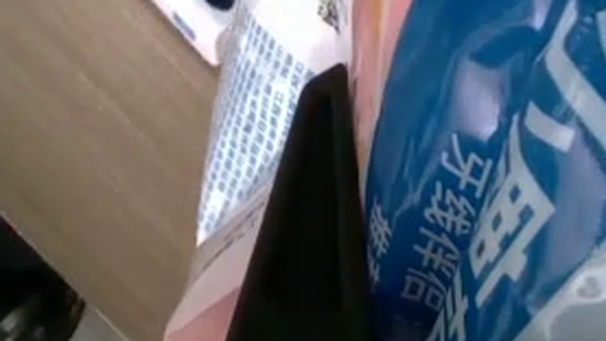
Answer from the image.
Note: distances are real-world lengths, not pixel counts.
Straight-line distance, the spot at pixel column 123, row 134 to the spot at pixel column 86, row 127: 0.8 inches.
Along the camera's viewing axis, the spot at pixel column 47, row 173 is 15.7 inches out.
Measured from the camera, the spot at pixel column 57, row 42 is 15.8 inches away.
distance from the spot at pixel column 180, row 132 to the spot at pixel column 130, row 206 is roughly 2.0 inches
